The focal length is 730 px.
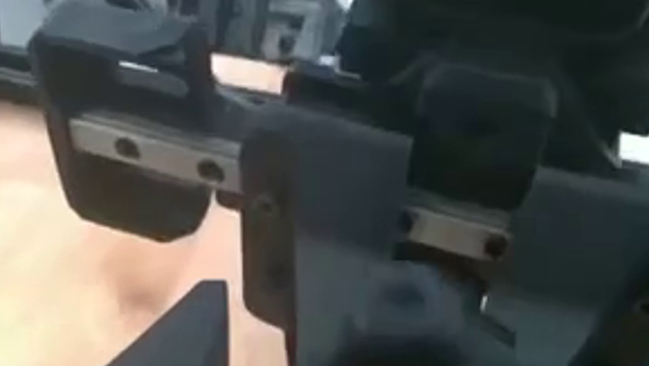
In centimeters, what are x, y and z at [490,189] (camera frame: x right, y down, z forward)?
(3.0, 0.1, 13.9)

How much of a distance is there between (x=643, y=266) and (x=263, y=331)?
27.6 cm

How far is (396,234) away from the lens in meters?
0.127

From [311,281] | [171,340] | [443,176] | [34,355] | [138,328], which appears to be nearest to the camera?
[171,340]

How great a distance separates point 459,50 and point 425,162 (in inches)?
0.91

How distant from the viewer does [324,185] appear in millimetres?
128

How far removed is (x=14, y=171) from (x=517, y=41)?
41.0 centimetres

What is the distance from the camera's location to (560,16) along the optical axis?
142 mm

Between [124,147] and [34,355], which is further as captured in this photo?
[34,355]

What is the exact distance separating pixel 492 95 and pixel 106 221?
0.097 m

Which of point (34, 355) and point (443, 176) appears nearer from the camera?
point (443, 176)

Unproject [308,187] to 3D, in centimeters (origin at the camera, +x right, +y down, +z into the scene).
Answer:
(-0.3, 0.1, 12.8)

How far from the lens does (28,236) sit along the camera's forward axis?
41.1 centimetres

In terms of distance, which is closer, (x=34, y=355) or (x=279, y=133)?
(x=279, y=133)

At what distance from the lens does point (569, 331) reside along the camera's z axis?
119mm

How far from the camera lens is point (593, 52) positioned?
14.4 centimetres

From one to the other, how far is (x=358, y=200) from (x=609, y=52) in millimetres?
57

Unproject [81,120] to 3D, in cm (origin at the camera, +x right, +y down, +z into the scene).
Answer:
(-5.4, -1.4, 15.6)

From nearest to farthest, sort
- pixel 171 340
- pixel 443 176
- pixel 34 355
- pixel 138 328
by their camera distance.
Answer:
pixel 171 340, pixel 443 176, pixel 34 355, pixel 138 328

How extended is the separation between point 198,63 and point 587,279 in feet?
0.278

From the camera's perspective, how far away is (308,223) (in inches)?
5.00

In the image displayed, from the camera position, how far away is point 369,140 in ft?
0.421

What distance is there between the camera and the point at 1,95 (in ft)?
1.842
